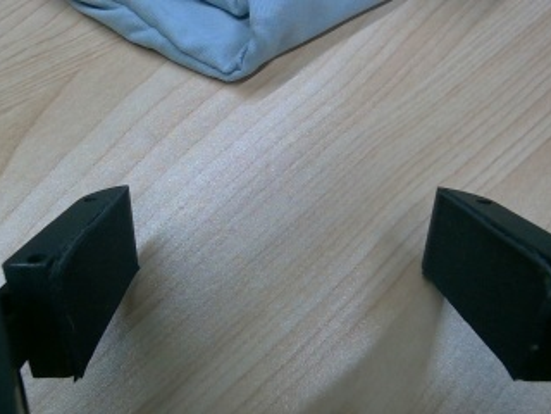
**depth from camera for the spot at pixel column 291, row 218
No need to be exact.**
11 centimetres

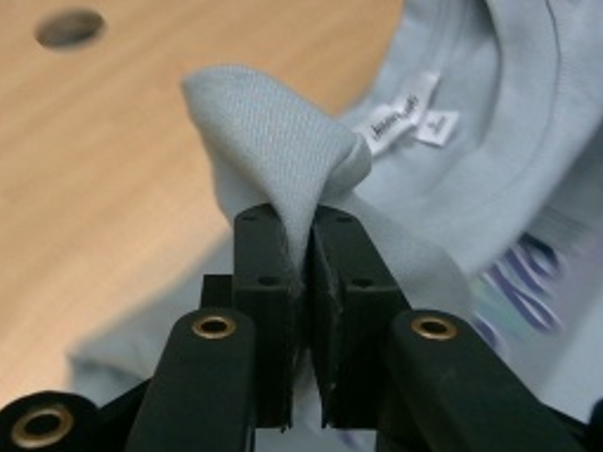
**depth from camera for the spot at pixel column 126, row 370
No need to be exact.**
20 centimetres

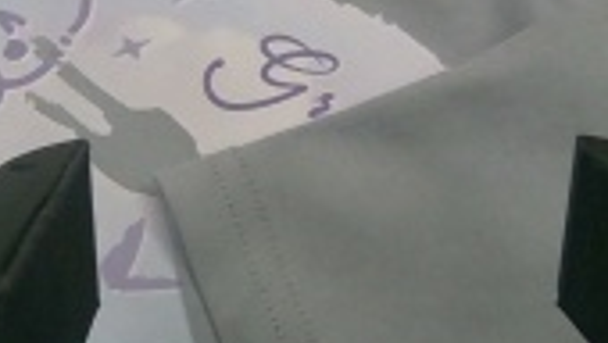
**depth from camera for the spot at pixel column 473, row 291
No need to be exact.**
17 centimetres

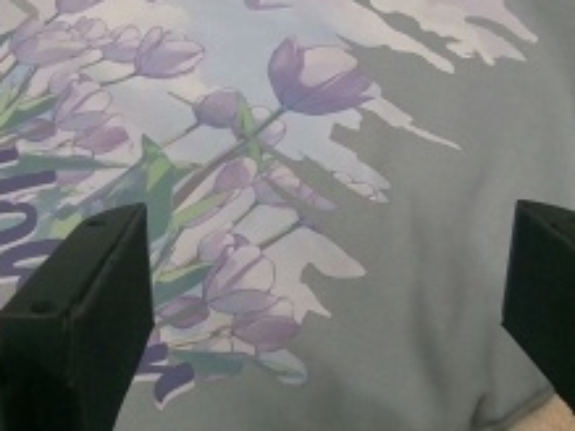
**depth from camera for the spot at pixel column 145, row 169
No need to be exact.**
17 centimetres

